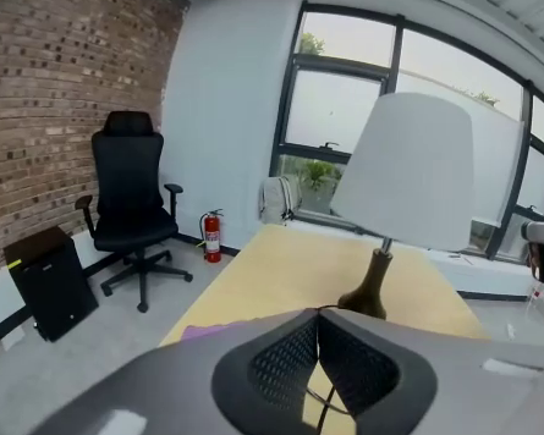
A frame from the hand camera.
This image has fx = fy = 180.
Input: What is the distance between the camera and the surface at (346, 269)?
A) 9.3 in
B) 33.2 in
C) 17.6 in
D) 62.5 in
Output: C
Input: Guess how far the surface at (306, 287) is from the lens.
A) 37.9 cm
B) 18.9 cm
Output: A
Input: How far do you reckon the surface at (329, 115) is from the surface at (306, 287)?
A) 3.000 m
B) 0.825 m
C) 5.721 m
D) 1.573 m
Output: D
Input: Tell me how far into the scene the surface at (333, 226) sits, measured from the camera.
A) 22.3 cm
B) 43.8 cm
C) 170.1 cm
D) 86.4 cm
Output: C
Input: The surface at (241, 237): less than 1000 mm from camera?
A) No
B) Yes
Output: A
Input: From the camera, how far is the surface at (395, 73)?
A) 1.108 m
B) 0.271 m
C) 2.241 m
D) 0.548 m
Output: A
